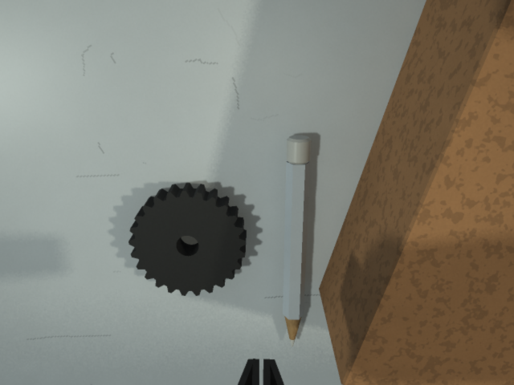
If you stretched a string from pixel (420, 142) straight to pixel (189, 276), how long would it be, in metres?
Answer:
That's roughly 0.11 m.
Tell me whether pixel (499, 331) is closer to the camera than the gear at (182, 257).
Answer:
yes
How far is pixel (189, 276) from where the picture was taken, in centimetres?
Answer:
Estimated at 20 cm.
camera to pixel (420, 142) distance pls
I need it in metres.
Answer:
Maybe 0.14 m.
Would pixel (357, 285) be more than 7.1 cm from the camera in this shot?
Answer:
yes
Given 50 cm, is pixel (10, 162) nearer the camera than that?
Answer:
yes
